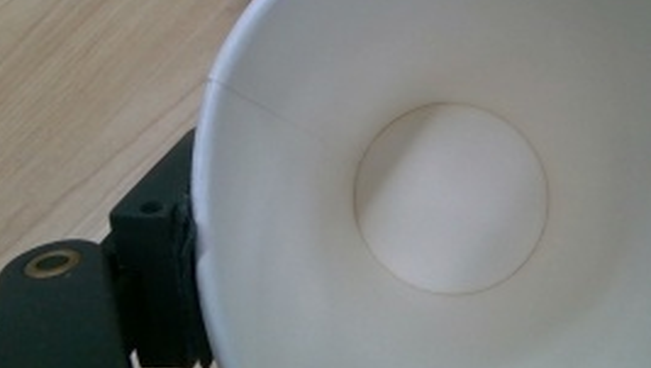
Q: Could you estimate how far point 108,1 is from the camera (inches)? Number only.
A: 8
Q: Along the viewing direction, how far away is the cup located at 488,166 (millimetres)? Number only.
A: 126
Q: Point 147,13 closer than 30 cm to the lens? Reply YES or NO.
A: YES
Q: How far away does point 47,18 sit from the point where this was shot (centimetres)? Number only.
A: 20
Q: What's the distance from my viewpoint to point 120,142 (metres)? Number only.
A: 0.19
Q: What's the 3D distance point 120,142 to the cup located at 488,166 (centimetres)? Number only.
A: 13
